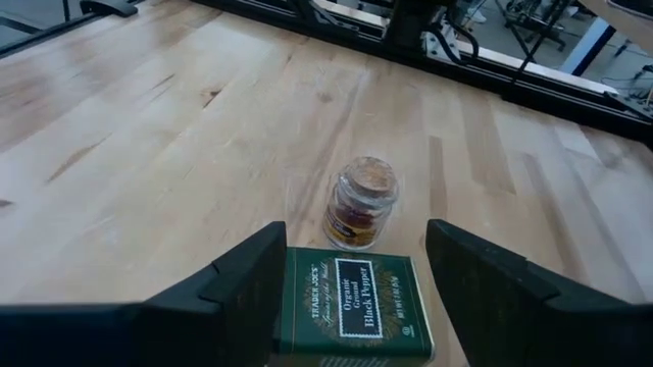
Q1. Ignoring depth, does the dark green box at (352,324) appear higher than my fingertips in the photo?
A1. no

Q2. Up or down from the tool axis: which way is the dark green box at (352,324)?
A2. down

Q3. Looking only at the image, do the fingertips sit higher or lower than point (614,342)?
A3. higher

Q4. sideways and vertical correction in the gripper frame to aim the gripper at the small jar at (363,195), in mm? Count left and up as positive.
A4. (-12, -21)

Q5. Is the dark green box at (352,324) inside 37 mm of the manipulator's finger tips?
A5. no

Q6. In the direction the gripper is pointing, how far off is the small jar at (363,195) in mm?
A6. 86

